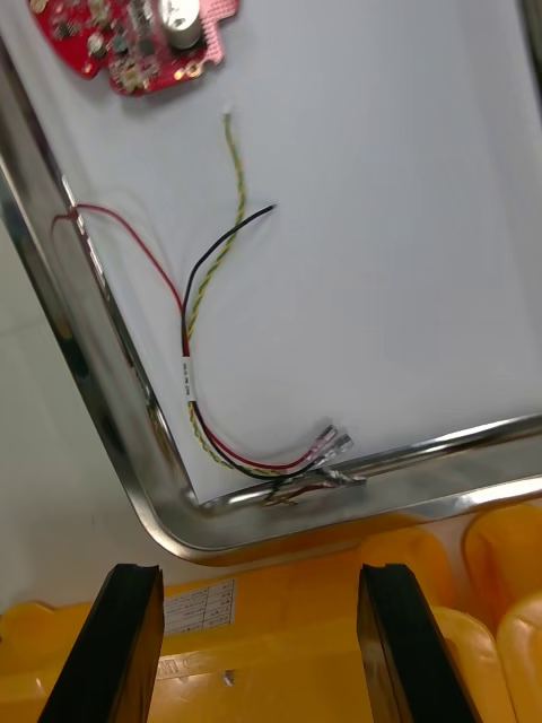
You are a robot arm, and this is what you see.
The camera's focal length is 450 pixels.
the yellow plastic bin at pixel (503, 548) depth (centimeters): 22
